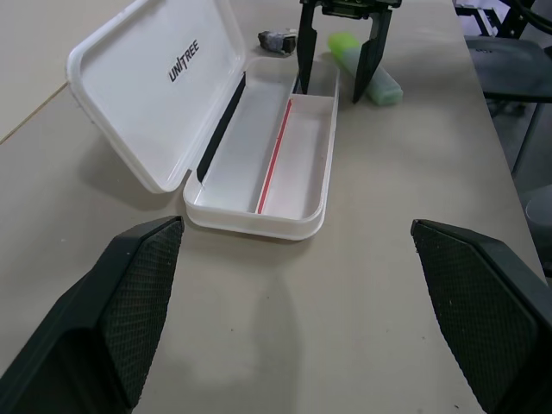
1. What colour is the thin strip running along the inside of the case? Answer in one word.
Red
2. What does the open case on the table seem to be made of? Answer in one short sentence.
It seems to be made of hard plastic.
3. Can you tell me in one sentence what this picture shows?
An open, empty-looking white case with UNITREE printed on its lid sits on a pale table, with a dark gripper and a green object just beyond it and two black gripper fingers in the foreground.
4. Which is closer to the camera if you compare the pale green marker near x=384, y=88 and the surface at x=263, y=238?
surface at x=263, y=238
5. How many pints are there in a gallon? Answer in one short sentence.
There are eight pints in a gallon.
